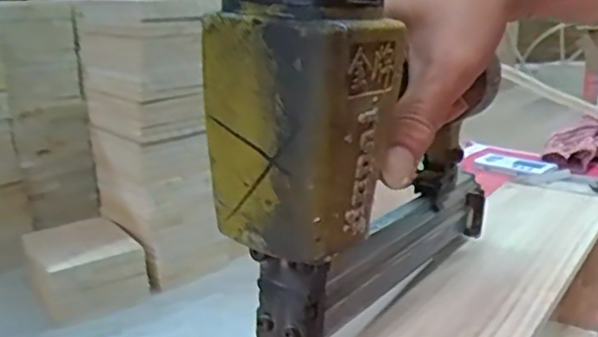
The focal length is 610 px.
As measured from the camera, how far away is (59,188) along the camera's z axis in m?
0.711

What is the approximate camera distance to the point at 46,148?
0.695 meters

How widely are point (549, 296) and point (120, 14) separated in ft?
1.413

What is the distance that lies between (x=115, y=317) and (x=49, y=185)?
0.216 metres

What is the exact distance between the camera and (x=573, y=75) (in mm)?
1496

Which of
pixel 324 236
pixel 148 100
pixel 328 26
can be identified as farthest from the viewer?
pixel 148 100

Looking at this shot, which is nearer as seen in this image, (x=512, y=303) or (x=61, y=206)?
(x=512, y=303)

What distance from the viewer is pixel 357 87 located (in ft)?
0.671

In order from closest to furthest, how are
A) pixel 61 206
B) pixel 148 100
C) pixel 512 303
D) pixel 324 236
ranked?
1. pixel 324 236
2. pixel 512 303
3. pixel 148 100
4. pixel 61 206

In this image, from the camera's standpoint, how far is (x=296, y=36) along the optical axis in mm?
192

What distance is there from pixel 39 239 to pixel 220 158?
45.6 centimetres

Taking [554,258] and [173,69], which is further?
[173,69]

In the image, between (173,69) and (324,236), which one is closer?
(324,236)

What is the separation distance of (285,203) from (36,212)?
0.568m

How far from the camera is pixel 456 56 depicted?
256mm

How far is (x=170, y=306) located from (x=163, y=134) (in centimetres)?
16.7

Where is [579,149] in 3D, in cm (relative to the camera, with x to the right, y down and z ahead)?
(47.3, -3.1, 103.0)

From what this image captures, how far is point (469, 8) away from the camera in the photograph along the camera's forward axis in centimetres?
26.1

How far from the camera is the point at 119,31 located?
1.864 ft

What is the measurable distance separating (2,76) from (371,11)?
0.552 metres

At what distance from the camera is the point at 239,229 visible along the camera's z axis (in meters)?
0.230

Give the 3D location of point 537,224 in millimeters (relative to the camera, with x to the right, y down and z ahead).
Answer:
(171, 40, 438)

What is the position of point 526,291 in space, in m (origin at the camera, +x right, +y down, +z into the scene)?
(0.128, 0.069, 0.342)
